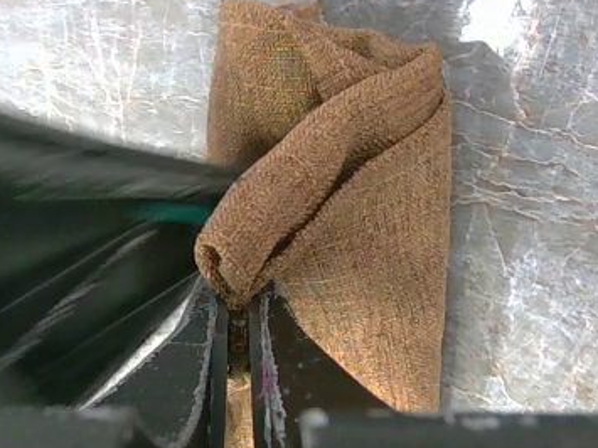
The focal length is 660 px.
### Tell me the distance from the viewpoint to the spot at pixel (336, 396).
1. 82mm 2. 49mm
1

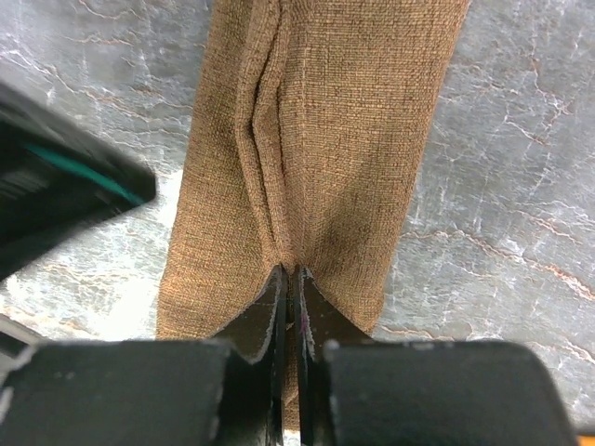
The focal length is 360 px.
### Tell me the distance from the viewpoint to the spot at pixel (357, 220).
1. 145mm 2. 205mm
1

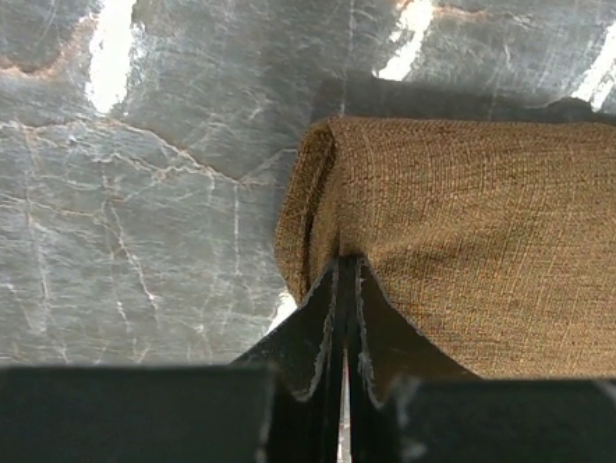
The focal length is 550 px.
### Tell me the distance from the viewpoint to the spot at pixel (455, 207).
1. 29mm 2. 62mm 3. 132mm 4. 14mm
3

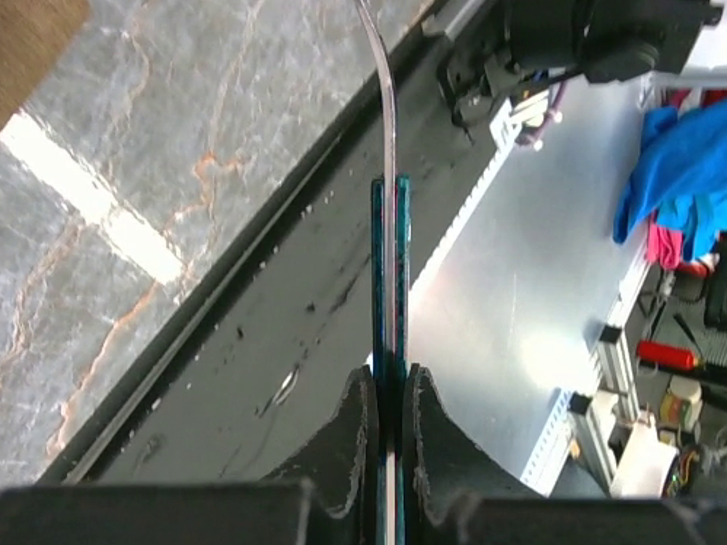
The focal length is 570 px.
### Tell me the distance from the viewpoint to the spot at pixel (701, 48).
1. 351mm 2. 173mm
1

